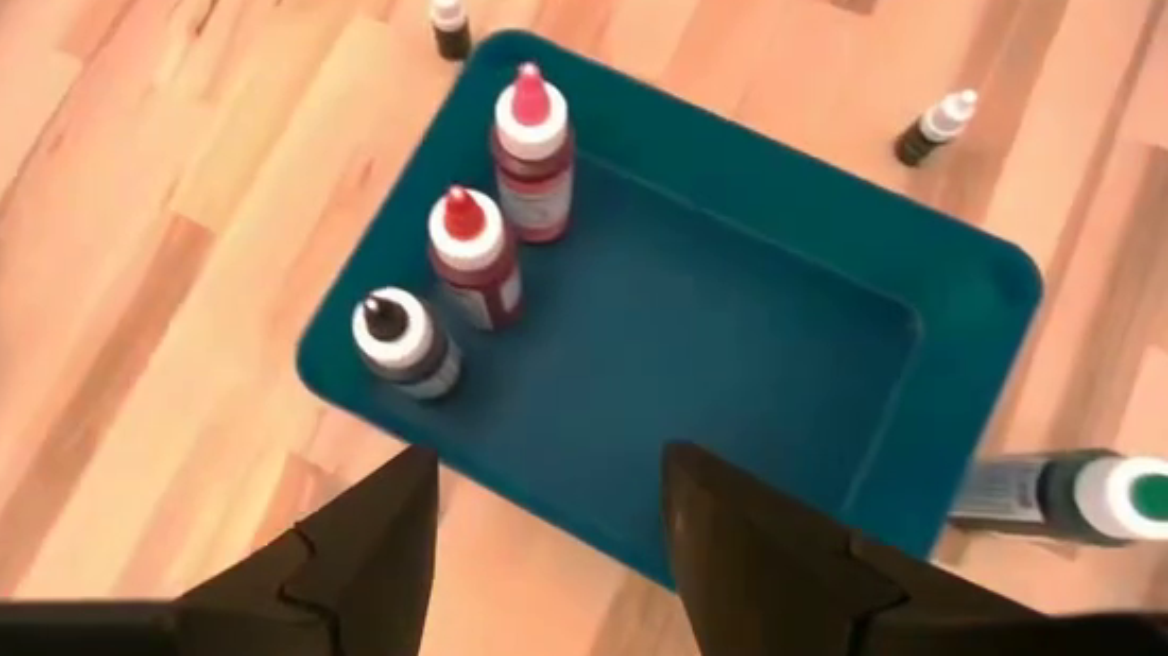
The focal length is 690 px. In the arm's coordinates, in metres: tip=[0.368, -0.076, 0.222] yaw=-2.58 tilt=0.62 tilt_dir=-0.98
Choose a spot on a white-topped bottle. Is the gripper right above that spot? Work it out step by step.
White-topped bottle: pixel (406, 347)
Going straight down, the gripper lands at: (527, 526)
Error right in the picture ≈ -0.044 m
Error up in the picture ≈ 0.060 m
Picture right, in the arm's axes = (cos(yaw), sin(yaw)) = (cos(-2.58), sin(-2.58)) = (-0.846, -0.533)
Picture up, in the arm's axes = (-sin(yaw), cos(yaw)) = (0.533, -0.846)
Move = error right × picture right + error up × picture up = -0.044 × (-0.846, -0.533) + 0.060 × (0.533, -0.846) = (0.069, -0.027) m
New position = tip + move = (0.368, -0.076) + (0.069, -0.027) = (0.437, -0.103) m
Distance to move = √(0.069² + (-0.027)²) = 0.074 m
Lined up (within 0.02 m)? 0.074 ≥ 0.02, so no
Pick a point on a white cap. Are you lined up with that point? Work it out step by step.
White cap: pixel (948, 115)
Going straight down, the gripper lands at: (527, 526)
Error right in the picture ≈ 0.194 m
Error up in the picture ≈ 0.179 m
Picture right, in the arm's axes = (cos(yaw), sin(yaw)) = (cos(-2.58), sin(-2.58)) = (-0.846, -0.533)
Picture up, in the arm's axes = (-sin(yaw), cos(yaw)) = (0.533, -0.846)
Move = error right × picture right + error up × picture up = 0.194 × (-0.846, -0.533) + 0.179 × (0.533, -0.846) = (-0.069, -0.255) m
New position = tip + move = (0.368, -0.076) + (-0.069, -0.255) = (0.299, -0.331) m
Distance to move = √((-0.069)² + (-0.255)²) = 0.264 m
Lined up (within 0.02 m)? 0.264 ≥ 0.02, so no
